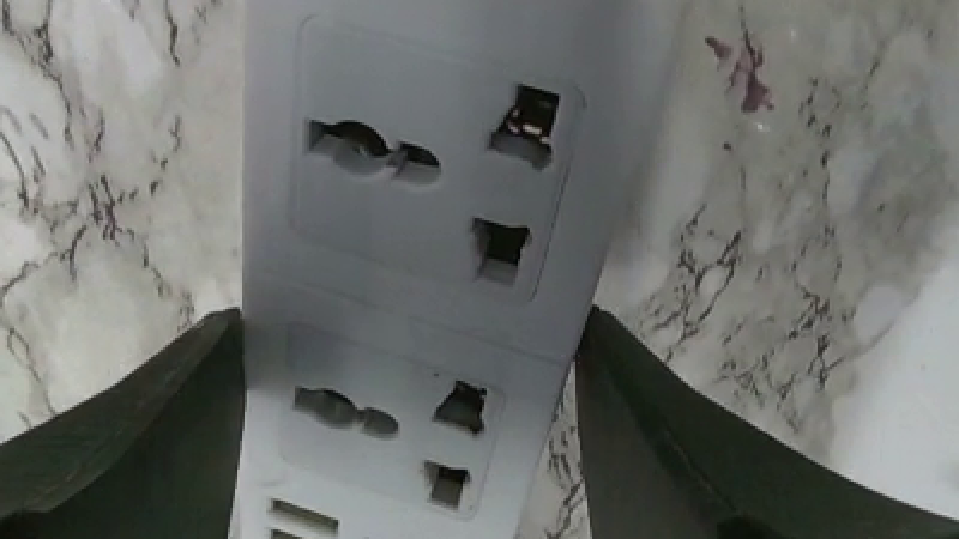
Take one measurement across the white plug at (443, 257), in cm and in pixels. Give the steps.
Actual span ≈ 4.6 cm
Edges: (244, 209), (591, 294)
Apparent span = √((591 - 244)² + (294 - 209)²) = 357 px
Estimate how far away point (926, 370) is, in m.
0.17
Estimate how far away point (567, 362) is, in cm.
12.3
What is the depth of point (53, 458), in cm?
8.7
